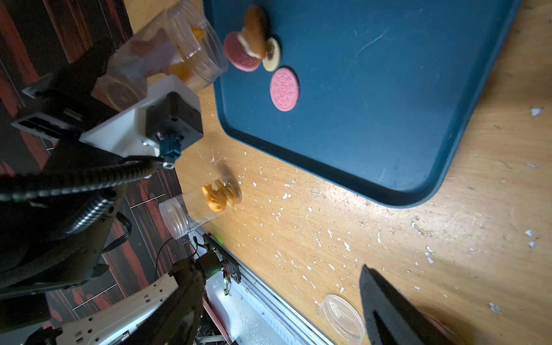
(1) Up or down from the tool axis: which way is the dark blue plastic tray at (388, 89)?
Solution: up
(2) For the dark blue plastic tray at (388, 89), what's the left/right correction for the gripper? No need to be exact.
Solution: right by 0.08 m
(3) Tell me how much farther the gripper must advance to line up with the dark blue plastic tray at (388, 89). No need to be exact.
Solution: around 0.10 m
